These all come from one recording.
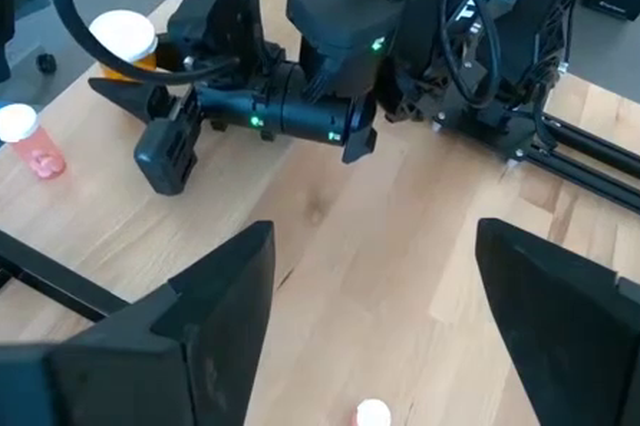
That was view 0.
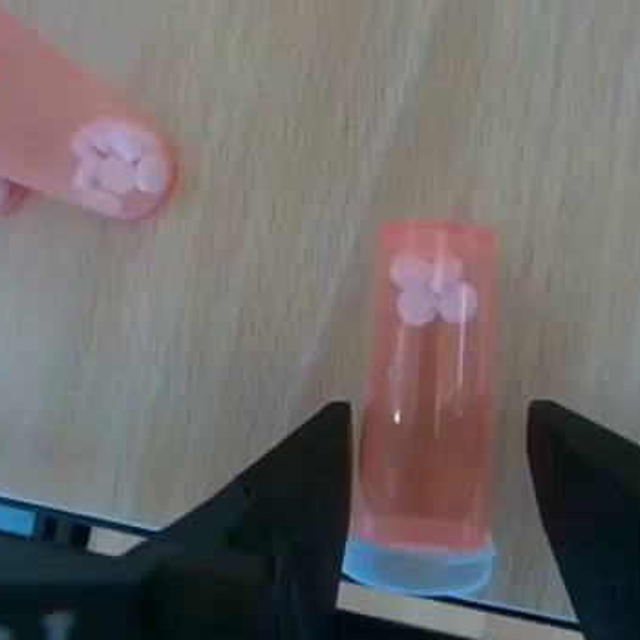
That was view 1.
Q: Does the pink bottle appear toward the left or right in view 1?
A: Right
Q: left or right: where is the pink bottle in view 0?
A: Left
